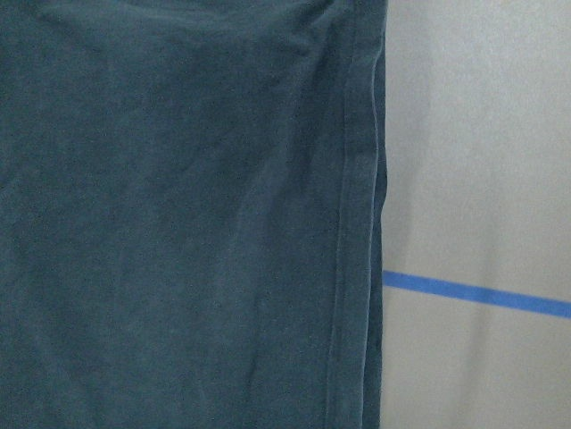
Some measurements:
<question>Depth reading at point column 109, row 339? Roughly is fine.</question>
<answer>28 cm.</answer>
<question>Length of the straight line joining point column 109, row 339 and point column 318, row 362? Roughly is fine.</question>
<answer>14 cm.</answer>
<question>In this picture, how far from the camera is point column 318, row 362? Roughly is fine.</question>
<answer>26 cm.</answer>
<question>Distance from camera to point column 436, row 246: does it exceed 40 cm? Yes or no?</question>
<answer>No.</answer>
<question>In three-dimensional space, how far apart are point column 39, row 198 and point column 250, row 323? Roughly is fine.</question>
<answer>18 cm.</answer>
